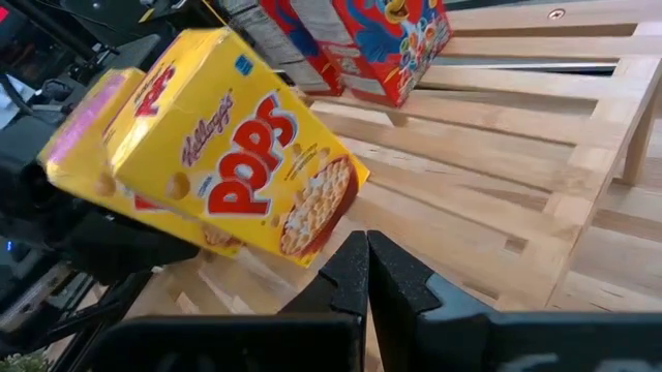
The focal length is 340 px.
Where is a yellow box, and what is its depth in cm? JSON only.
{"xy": [221, 148], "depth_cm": 13.6}
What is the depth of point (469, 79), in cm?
20.2
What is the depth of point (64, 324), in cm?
51.3
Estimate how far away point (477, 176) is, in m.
0.170
